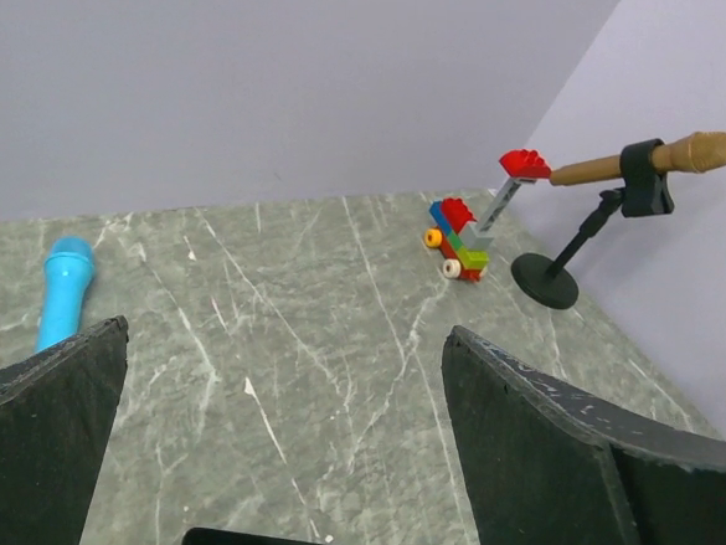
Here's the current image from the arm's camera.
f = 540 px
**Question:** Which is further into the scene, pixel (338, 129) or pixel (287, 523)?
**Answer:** pixel (338, 129)

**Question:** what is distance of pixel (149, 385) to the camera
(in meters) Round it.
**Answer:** 0.50

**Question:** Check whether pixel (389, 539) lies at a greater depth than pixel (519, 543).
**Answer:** Yes.

